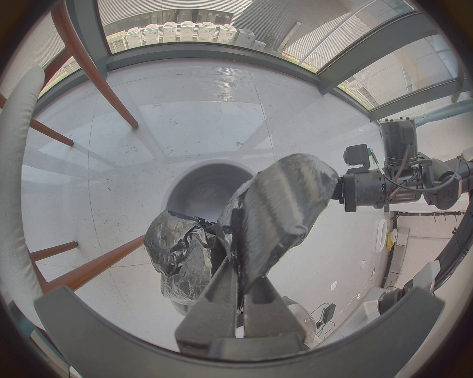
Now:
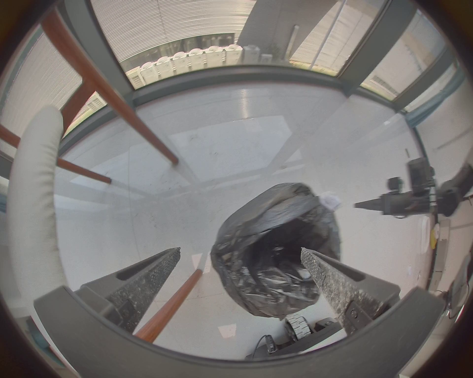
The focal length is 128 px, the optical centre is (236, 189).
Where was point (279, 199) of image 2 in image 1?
moved
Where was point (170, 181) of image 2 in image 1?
[127, 145]
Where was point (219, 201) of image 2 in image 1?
[172, 168]
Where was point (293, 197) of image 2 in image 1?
moved
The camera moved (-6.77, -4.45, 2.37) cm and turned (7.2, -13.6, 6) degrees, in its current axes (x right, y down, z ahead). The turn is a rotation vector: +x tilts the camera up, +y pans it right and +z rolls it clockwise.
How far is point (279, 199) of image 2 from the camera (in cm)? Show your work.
Same point in image 1: it moved, so can't triangulate
Depth ≈ 19.8 cm
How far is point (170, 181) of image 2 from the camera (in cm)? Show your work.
Same point in image 1: (127, 145)
Lens distortion: too large to triangulate
Depth ≈ 45.6 cm
